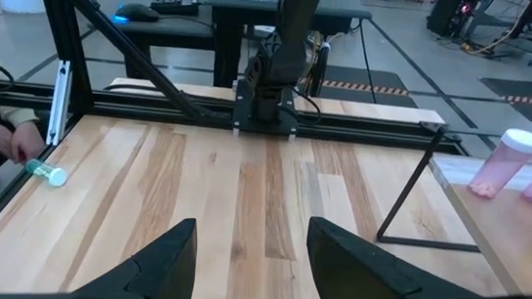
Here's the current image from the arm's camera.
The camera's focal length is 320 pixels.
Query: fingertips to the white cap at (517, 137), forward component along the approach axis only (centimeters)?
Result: 16.2
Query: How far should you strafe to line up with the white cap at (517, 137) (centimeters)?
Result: right: 23.5
